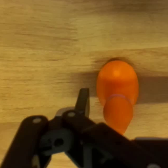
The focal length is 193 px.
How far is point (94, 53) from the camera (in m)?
0.17
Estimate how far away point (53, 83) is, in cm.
18.5
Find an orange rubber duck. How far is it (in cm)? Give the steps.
Location: (117, 84)
Endpoints: (98, 97), (137, 97)
Size in the image = 137 - 98 = 39 px
Actual size ≈ 3.4 cm
Distance = focal length × actual size / size in the image = 193 × 3.4 / 39 = 16.8 cm
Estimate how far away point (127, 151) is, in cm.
7.7
